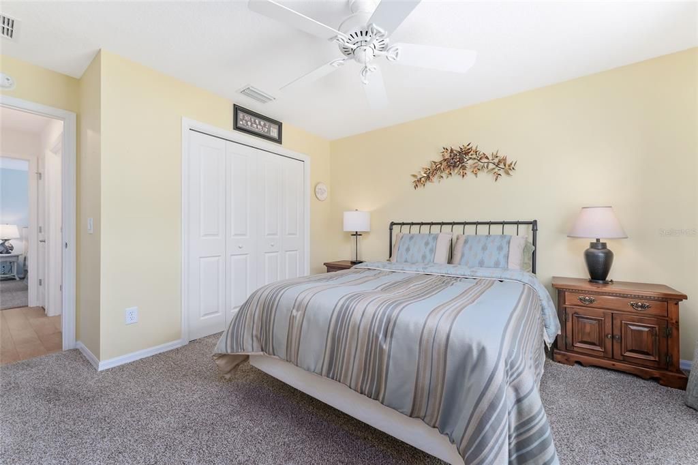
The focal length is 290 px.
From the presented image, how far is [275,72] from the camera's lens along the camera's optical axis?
101 inches

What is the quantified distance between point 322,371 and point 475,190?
8.31 ft

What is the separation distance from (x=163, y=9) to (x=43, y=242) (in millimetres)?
3651

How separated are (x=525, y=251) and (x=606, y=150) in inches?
42.0

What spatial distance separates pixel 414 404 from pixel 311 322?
61 cm

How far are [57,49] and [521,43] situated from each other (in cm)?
346

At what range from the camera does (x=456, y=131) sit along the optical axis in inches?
128

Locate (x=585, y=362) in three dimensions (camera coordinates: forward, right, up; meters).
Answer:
(2.20, 1.79, -0.99)

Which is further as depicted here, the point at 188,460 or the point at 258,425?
the point at 258,425

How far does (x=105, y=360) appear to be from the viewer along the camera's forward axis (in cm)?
220

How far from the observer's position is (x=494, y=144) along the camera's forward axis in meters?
3.02

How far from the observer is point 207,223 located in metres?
2.91

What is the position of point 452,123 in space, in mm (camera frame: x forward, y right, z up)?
(3273, 1167, 1228)

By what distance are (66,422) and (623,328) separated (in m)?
3.57

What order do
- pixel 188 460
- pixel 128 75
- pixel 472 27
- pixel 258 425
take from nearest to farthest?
pixel 188 460 < pixel 258 425 < pixel 472 27 < pixel 128 75

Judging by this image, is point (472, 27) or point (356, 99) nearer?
point (472, 27)

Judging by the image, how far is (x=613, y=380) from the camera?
2.01 metres

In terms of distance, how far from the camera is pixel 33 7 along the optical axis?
5.87ft

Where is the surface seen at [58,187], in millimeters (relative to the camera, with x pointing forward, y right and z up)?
(3449, -3453, 540)

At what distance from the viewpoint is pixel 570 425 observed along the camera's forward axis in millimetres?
1548

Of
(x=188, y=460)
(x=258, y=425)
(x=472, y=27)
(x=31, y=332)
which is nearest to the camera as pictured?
(x=188, y=460)

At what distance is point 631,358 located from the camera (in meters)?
2.05

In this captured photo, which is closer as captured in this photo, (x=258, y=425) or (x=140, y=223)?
(x=258, y=425)
